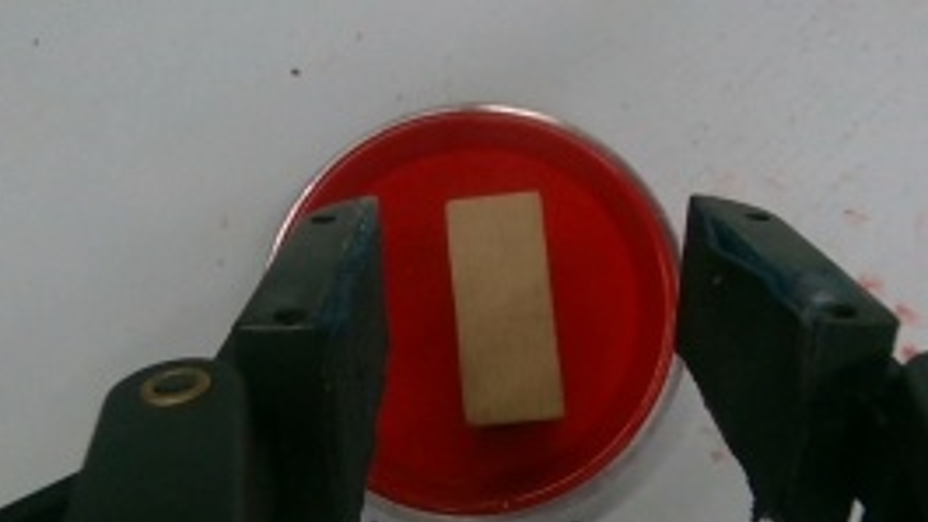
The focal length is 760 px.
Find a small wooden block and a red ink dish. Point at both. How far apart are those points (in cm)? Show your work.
Small wooden block: pixel (495, 225), depth ≈ 11.8 cm
Red ink dish: pixel (464, 152), depth ≈ 14.9 cm
Gap in the image plane ≈ 1.9 cm
Depth gap = 14.9 − 11.8 = 3.1 cm
Total distance = √(gap in the image plane² + depth gap²) = √(1.9² + 3.1²) = 3.6 cm
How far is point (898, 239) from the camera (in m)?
0.153
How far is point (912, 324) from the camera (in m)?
0.150
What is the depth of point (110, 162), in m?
0.165
